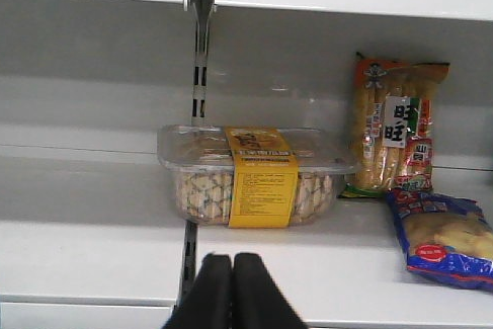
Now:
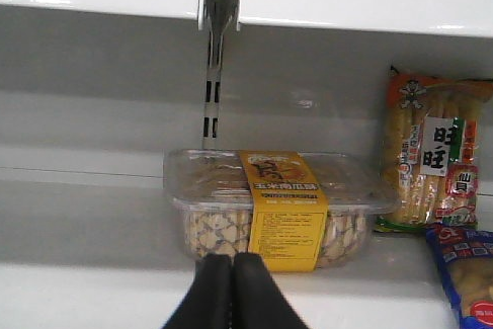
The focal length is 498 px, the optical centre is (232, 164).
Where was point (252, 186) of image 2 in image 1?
[234, 152]
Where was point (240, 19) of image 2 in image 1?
[216, 2]
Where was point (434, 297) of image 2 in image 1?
[391, 247]
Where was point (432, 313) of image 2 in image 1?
[388, 258]
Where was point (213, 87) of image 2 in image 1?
[200, 72]
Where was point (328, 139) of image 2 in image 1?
[303, 118]
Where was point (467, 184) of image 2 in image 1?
[423, 155]
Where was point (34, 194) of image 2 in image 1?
[41, 169]
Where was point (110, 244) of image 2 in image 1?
[111, 208]
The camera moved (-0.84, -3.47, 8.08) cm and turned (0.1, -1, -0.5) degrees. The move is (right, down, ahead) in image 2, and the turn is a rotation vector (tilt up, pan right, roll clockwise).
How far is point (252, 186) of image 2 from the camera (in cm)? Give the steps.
Match in image 1: (234, 152)
Lens distortion: small
Corrected for the turn = (234, 152) rotated by (-0.1, 1, 0.5) degrees = (243, 153)
Shift in y = 153 - 186 = -33 px
Pixels from centre = 153 - 164 = -11 px
Depth = (focal length × move down - pixels from centre × move ahead) / shift = (498 × (-3.47) - (-11) × 8.08) / (-33) = (-1728.06 - (-88.88)) / (-33) = -1639.18 / (-33) = 49.7 cm
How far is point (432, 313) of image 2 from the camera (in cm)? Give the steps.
Match in image 1: (388, 258)
Lens distortion: small
Corrected for the turn = (388, 258) rotated by (-0.1, 1, 0.5) degrees = (397, 261)
Shift in y = 261 - 313 = -52 px
Pixels from centre = 261 - 164 = 97 px
Depth = (focal length × move down - pixels from centre × move ahead) / shift = (498 × (-3.47) - 97 × 8.08) / (-52) = (-1728.06 - 783.76) / (-52) = -2511.82 / (-52) = 48.3 cm
